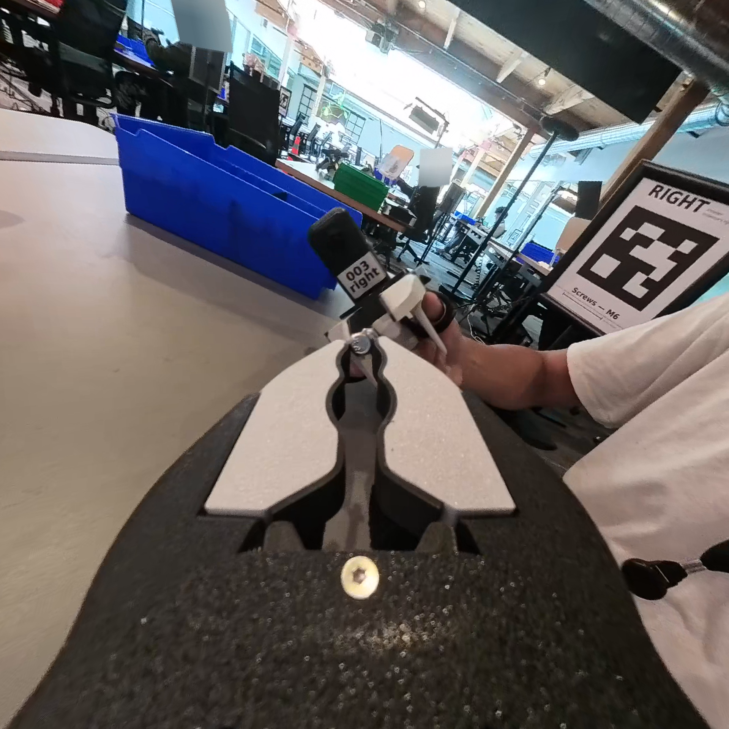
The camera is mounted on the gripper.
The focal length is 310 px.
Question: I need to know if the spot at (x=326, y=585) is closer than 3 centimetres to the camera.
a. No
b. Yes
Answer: a. No

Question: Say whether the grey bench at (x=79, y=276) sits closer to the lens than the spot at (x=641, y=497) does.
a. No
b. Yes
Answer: b. Yes

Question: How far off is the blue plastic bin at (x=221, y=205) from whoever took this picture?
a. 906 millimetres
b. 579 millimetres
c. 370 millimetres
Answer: c. 370 millimetres

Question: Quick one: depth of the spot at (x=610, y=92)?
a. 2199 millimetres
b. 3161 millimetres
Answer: b. 3161 millimetres

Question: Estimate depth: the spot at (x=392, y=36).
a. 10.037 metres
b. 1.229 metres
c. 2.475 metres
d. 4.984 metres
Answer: d. 4.984 metres

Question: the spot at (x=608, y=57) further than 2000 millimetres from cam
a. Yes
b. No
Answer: a. Yes

